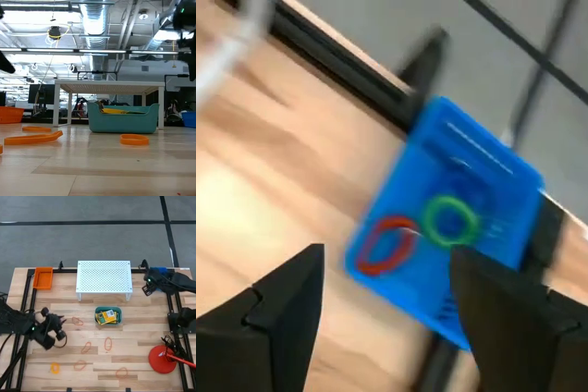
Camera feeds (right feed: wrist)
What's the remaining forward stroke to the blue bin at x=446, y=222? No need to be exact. around 18cm
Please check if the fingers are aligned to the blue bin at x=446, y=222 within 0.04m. no
